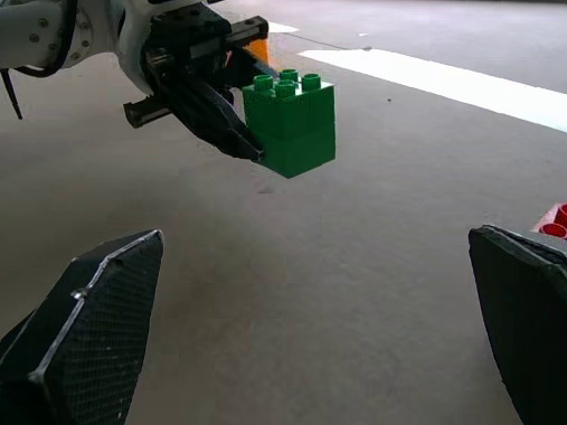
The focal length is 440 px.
A straight line from the surface at [268, 400] to the surface at [3, 45] would be 262 millimetres long.
The estimated depth of the surface at [274, 350] from the camera is 176 millimetres.
The estimated depth of the surface at [329, 394] from the camera is 160 millimetres.
In this photo, of the surface at [517, 219] and the surface at [268, 400], the one closer to the camera is the surface at [268, 400].
